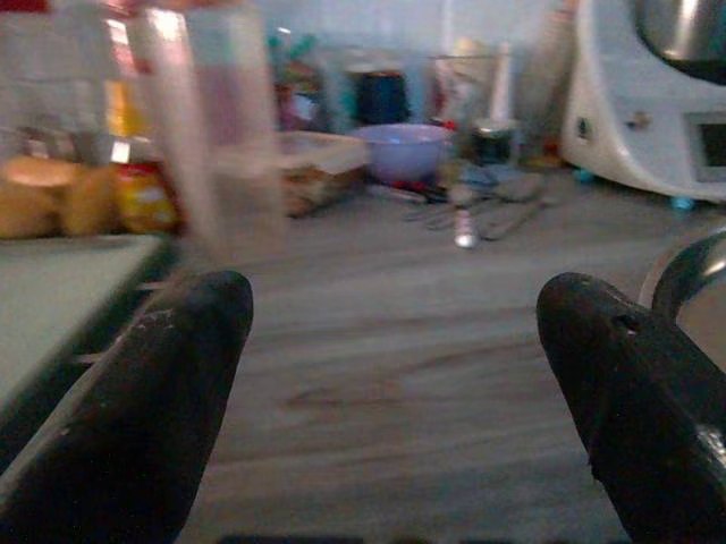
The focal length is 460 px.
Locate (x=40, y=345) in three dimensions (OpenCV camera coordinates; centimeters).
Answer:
(-18.6, 4.3, 26.0)

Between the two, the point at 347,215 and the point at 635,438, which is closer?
the point at 635,438

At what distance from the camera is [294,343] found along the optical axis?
287 mm

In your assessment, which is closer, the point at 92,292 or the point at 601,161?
the point at 92,292

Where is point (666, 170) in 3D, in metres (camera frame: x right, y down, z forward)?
(0.308, -0.103, 0.473)

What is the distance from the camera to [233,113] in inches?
13.98

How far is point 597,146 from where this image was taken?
1.740 feet

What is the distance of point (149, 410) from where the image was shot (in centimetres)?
6.1

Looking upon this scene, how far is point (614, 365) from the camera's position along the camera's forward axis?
7.2cm

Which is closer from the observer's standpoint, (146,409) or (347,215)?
(146,409)

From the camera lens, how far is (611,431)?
0.07m

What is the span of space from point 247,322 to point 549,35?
0.73 metres

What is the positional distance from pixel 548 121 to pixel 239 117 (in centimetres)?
51.0

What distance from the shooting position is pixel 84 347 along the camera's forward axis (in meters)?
0.27

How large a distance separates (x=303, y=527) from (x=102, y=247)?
1.033 feet

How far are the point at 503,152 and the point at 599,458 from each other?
0.60 meters

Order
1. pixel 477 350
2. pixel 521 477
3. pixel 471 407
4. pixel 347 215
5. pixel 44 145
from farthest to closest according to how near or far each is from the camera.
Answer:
pixel 44 145
pixel 347 215
pixel 477 350
pixel 471 407
pixel 521 477

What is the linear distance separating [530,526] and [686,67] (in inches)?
21.61

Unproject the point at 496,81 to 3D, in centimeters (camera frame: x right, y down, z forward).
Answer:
(18.1, -26.7, 64.6)

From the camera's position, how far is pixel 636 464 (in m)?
0.07

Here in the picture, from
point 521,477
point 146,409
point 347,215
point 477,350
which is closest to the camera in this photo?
point 146,409

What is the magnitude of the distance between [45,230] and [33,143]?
27.8 centimetres

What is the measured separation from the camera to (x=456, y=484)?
0.19 metres
